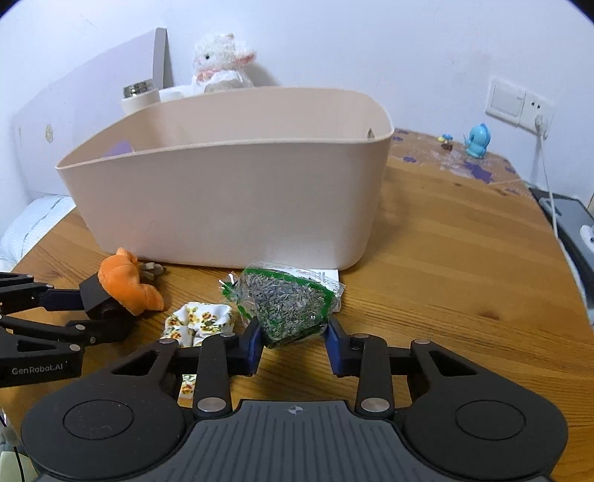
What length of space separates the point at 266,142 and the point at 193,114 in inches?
9.38

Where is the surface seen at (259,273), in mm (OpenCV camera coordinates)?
(-17, 5, 133)

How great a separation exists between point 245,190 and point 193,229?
57 millimetres

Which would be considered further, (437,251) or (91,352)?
(437,251)

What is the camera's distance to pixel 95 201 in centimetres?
18.3

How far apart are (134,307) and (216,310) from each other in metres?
0.071

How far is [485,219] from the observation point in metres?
0.289

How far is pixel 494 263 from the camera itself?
23.5 centimetres

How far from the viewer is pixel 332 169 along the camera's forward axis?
14.6 centimetres

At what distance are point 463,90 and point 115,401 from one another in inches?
26.25

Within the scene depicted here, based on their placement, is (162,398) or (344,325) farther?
(344,325)

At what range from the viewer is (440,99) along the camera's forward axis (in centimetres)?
45.5

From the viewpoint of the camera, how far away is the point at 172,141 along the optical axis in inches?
12.95

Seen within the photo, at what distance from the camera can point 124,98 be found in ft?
1.071

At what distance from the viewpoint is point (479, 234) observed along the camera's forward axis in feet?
0.877

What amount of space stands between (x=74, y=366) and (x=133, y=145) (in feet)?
0.945

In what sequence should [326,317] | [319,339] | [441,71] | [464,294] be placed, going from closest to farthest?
[326,317] → [319,339] → [464,294] → [441,71]

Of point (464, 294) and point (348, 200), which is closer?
point (348, 200)

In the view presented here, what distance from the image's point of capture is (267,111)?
29.0cm

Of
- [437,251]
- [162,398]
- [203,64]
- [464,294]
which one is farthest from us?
[203,64]

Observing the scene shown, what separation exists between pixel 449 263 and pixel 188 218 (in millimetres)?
231

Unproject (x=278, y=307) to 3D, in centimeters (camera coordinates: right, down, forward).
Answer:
(-0.7, 2.0, 12.3)

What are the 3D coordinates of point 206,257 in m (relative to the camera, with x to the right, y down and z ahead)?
(-0.070, -0.004, 0.214)
